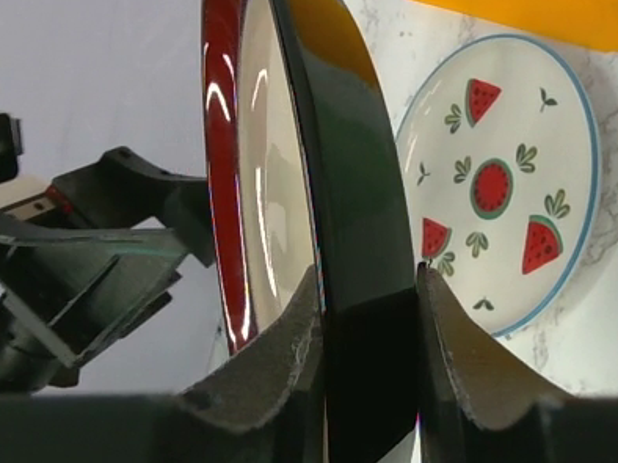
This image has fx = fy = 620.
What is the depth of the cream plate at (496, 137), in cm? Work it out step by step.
True size ≈ 19.4 cm
Edge pixels: (480, 40), (527, 320)
Size in the image = √((527 - 480)² + (320 - 40)²) = 284 px
Depth = focal length × true size / size in the image = 620 × 19.4 / 284 = 42.4 cm
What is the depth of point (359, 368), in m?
0.113
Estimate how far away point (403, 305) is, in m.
0.122
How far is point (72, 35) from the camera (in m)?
0.623
